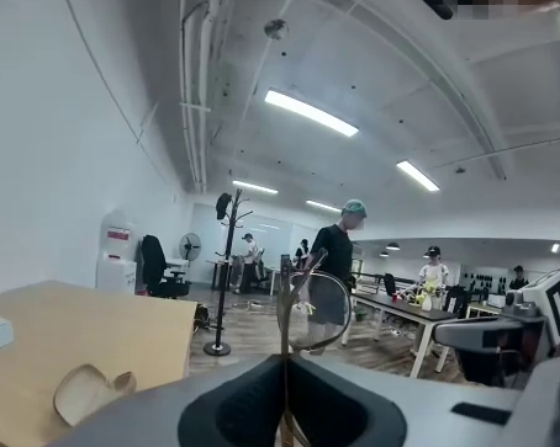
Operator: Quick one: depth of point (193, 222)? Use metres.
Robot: 5.068
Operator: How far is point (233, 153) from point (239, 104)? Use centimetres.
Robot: 165.3
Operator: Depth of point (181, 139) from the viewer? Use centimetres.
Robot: 349.4
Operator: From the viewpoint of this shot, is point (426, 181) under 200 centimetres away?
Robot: No
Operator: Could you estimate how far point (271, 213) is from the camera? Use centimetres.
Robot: 566.1
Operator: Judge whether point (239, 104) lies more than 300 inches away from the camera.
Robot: No
